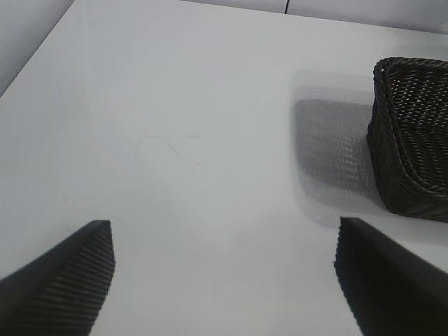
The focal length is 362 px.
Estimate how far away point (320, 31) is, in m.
0.616
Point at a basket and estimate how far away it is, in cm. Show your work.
Position in the image: (413, 133)
Opposite edges: (407, 58), (407, 216)
Span in pixels = 216 - 58 = 158 px
Real span ≈ 19.5 cm
Distance from the camera = focal length × real span / span in pixels = 362 × 19.5 / 158 = 44.7 cm
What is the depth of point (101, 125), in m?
0.452
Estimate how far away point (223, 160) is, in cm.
43.7
